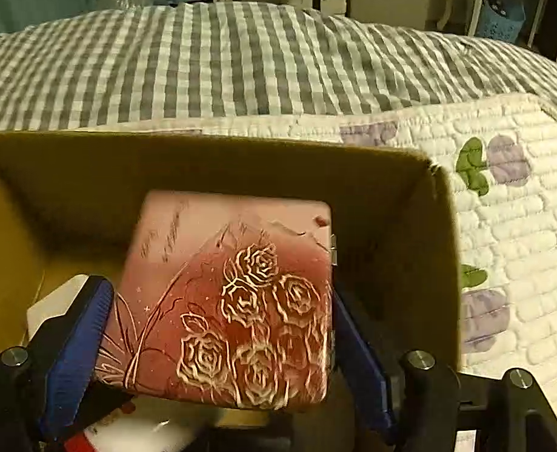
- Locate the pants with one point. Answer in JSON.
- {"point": null}
- Please tell me the depth of the surface at 310,436 as seen from the camera. (in centimetres) Answer in JSON.
- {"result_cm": 15.7}
- Could you estimate how far the cardboard box located at 207,157 is from the camera (centimetres)? Answer in JSON.
- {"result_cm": 14.5}
